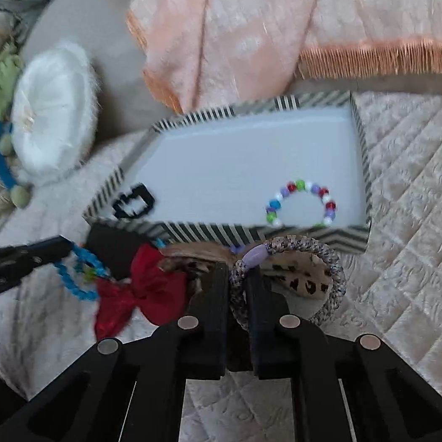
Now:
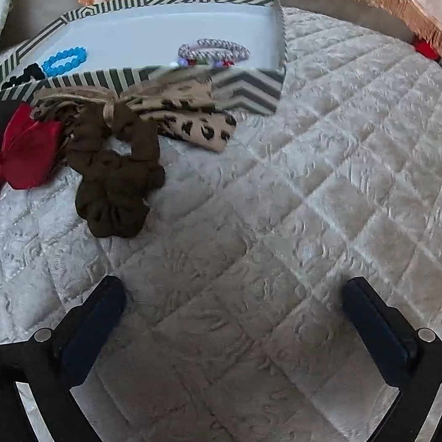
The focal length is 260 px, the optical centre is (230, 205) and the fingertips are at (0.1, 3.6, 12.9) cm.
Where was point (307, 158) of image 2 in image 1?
[389, 294]
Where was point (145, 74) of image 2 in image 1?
[255, 232]
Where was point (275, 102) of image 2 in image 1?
[365, 245]
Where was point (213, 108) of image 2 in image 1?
[314, 266]
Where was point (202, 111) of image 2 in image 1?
[305, 270]
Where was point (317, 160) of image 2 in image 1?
[398, 295]
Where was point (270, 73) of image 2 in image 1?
[359, 228]
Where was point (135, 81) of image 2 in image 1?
[247, 238]
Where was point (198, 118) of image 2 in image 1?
[302, 273]
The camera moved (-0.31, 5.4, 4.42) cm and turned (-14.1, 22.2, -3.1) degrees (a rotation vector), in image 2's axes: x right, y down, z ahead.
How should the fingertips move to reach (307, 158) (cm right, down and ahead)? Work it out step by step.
Match in image 1: (389, 294)
Lens distortion: too large to triangulate
Estimated depth ~ 15.0 cm
Right of the camera ~ 4.6 cm
Down from the camera ~ -2.9 cm
From the fingertips = (right, down, depth) - fingertips = (4.6, -2.9, 15.0) - (0.1, 3.6, 12.9) = (4.5, -6.5, 2.1) cm
Would the fingertips close on that exact spot? no
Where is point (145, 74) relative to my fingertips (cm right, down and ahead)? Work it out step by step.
Match in image 1: (255, 232)
Lens distortion: too large to triangulate
Estimated depth ~ 14.6 cm
Right of the camera ~ -5.5 cm
Down from the camera ~ -8.4 cm
From the fingertips = (right, down, depth) - fingertips = (-5.5, -8.4, 14.6) - (0.1, 3.6, 12.9) = (-5.6, -12.0, 1.7) cm
Would the fingertips close on that exact spot? no
